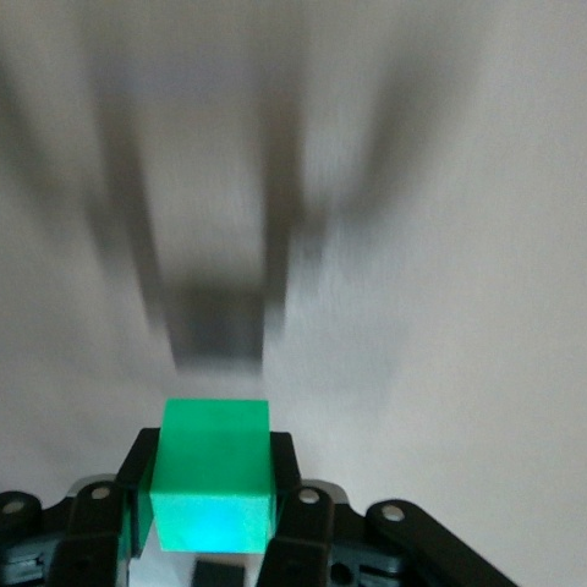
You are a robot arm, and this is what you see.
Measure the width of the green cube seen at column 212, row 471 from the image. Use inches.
Just about 1.3in.
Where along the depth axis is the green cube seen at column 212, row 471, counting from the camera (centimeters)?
12.6cm from the camera.
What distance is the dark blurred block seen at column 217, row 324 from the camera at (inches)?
It's about 7.0in away.
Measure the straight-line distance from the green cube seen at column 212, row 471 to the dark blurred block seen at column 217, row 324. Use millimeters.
63mm or so.
